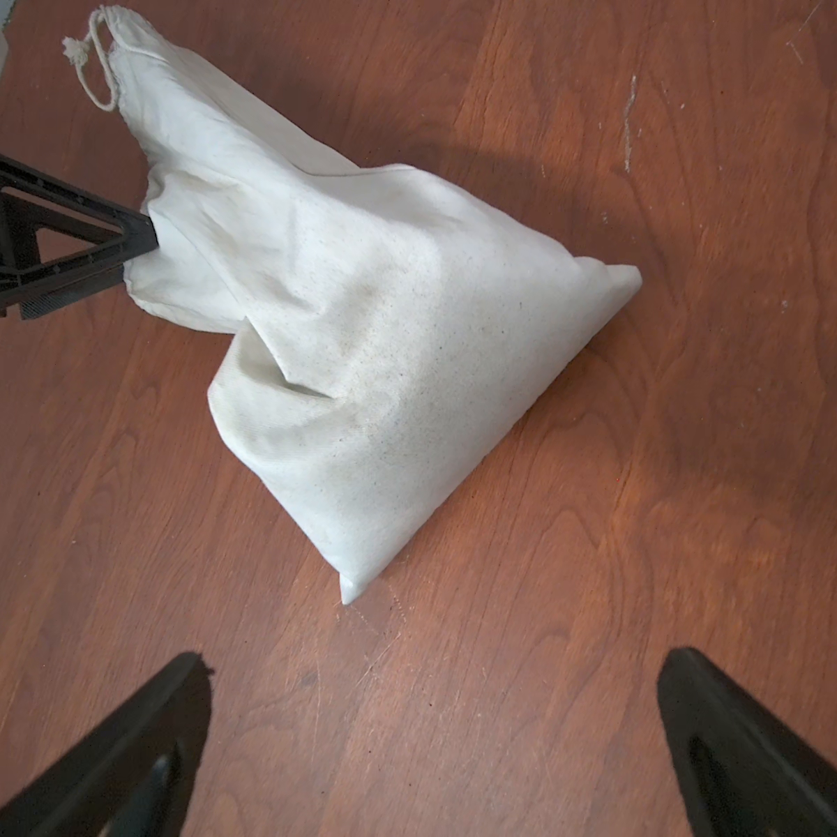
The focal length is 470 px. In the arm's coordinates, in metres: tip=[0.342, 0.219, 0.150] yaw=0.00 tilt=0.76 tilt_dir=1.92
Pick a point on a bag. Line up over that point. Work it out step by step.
Bag: at (404, 312)
Going straight down, the gripper lands at: (534, 598)
Gap right in the picture ≈ -0.031 m
Gap up in the picture ≈ 0.101 m
Picture right, in the arm's axes = (cos(yaw), sin(yaw)) = (cos(0.00), sin(0.00)) = (1.000, 0.000)
Picture up, in the arm's axes = (-sin(yaw), cos(yaw)) = (0.000, 1.000)
Move = gap right × picture right + gap up × picture up = -0.031 × (1.000, 0.000) + 0.101 × (0.000, 1.000) = (-0.031, 0.101) m
Target = tip + move = (0.342, 0.219) + (-0.031, 0.101) = (0.311, 0.320) m
Distance to move = √((-0.031)² + 0.101²) = 0.106 m
Already lined up (within 0.02 m)? 0.106 ≥ 0.02, so no
